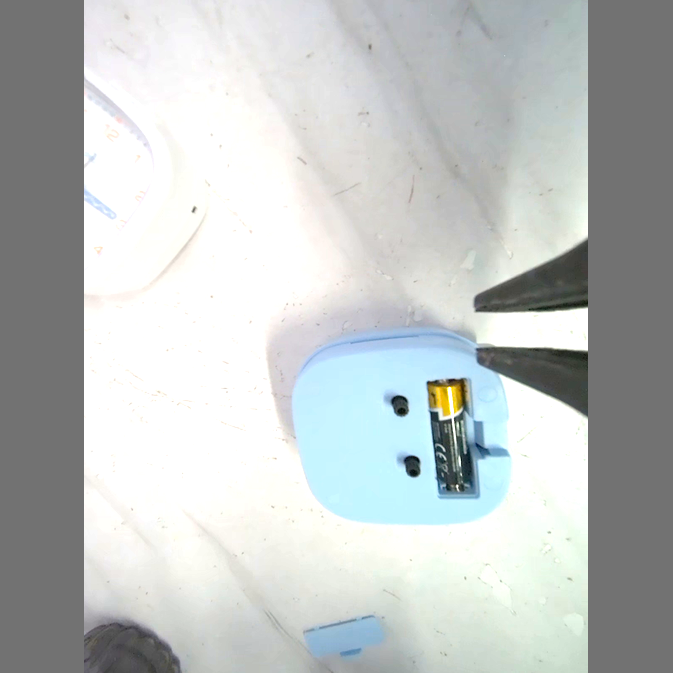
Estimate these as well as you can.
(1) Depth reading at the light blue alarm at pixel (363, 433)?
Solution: Estimated at 13.0 cm.
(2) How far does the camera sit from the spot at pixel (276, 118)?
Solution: Somewhere near 14.1 cm.
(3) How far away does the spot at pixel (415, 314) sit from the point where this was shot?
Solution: I'd say 15.3 cm.
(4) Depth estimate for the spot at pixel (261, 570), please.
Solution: Close to 20.9 cm.
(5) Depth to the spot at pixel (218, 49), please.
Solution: Looks like 13.8 cm.
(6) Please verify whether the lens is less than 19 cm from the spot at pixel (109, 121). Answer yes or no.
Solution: Yes.
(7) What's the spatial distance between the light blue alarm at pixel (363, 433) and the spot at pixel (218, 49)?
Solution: Around 19.9 cm.
